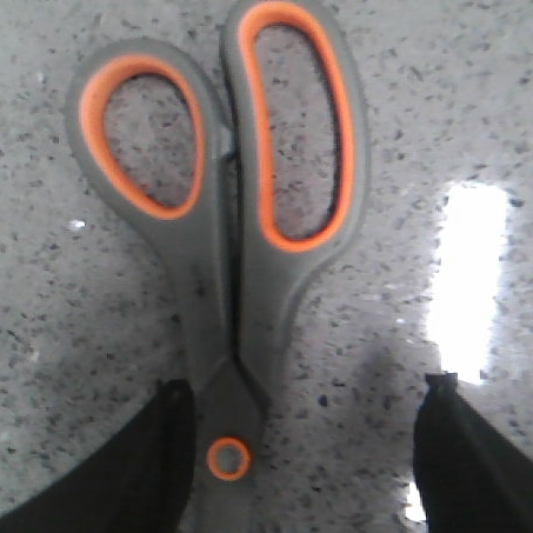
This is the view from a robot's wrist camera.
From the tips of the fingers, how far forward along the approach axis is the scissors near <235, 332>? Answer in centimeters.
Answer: 3.5 cm
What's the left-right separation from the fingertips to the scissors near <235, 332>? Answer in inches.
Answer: left by 0.7 in
